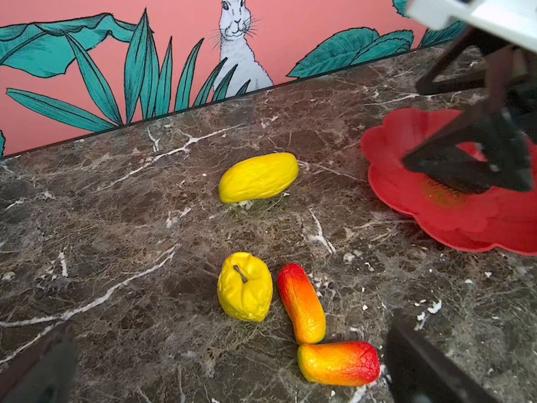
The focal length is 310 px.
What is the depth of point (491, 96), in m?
0.20
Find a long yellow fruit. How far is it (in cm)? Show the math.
Location: (258, 179)
Opposite edges: (219, 185), (298, 170)
Size in pixels = √((298 − 219)² + (185 − 170)²) = 80 px
Actual size ≈ 11.8 cm
Depth = focal length × actual size / size in pixels = 310 × 11.8 / 80 = 45.7 cm
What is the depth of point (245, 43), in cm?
63.8
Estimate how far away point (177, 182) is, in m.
0.51
